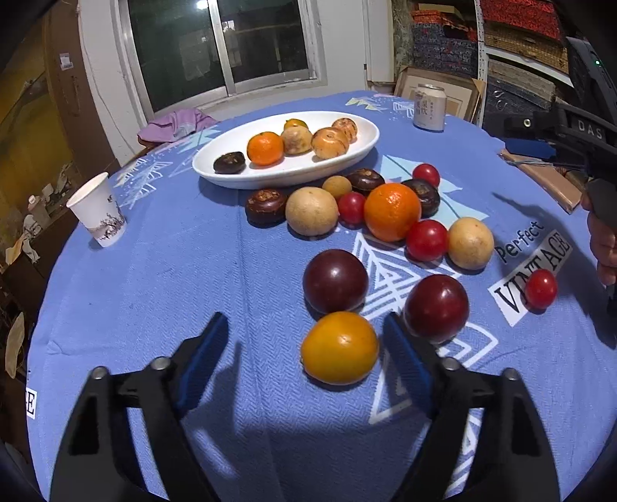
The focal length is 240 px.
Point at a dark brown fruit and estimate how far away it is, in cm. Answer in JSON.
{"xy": [335, 281], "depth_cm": 12.8}
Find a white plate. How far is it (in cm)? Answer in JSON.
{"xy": [296, 170], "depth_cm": 20.5}
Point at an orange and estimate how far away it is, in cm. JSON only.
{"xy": [393, 208], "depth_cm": 15.7}
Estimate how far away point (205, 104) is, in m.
1.13
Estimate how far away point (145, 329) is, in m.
0.15
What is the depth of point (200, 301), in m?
0.17
